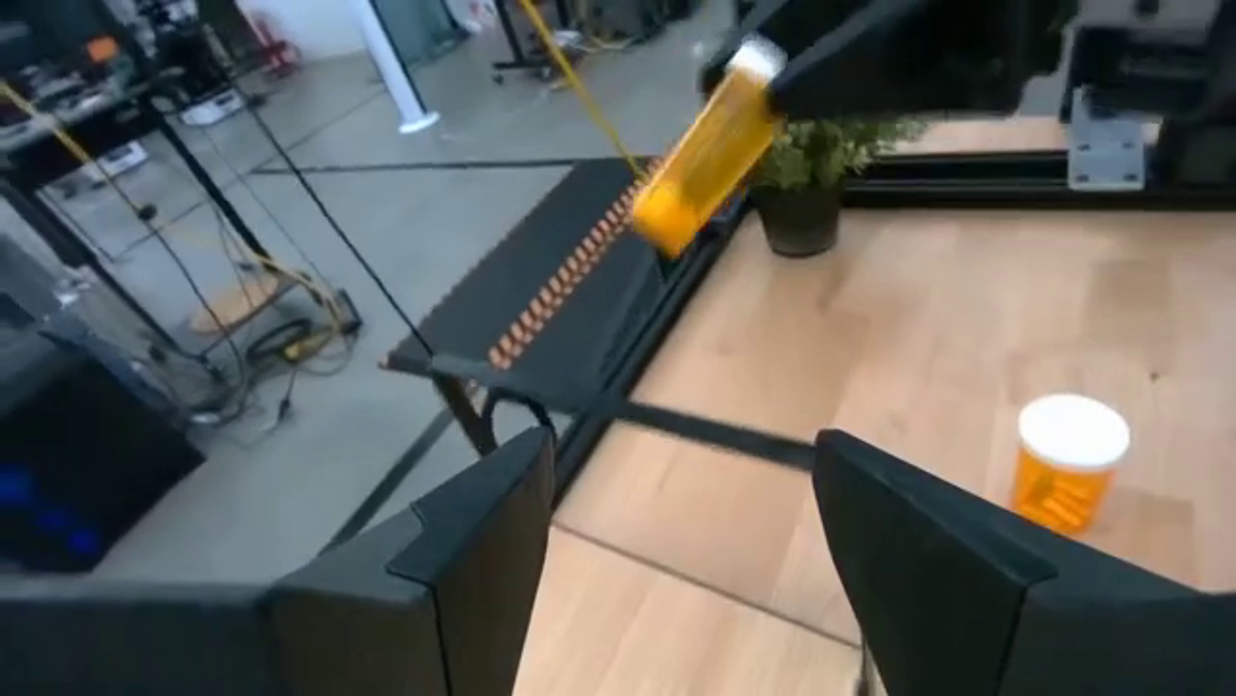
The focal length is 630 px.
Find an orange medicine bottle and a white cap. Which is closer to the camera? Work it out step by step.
Orange medicine bottle: at (736, 126), depth ≈ 18.4 cm
White cap: at (1070, 428), depth ≈ 30.4 cm
Comparison: 18.4 < 30.4
Closer to the camera: orange medicine bottle
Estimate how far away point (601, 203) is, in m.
2.55
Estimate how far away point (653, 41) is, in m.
4.08
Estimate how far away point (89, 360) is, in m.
1.73
